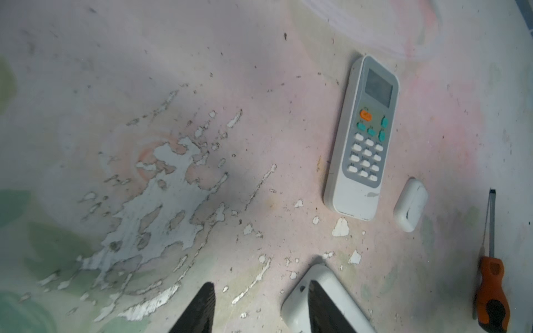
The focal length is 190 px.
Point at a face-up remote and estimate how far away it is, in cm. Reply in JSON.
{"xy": [369, 106], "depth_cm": 16.7}
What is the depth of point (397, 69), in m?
0.207
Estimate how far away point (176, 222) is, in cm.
12.3
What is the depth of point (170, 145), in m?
0.121
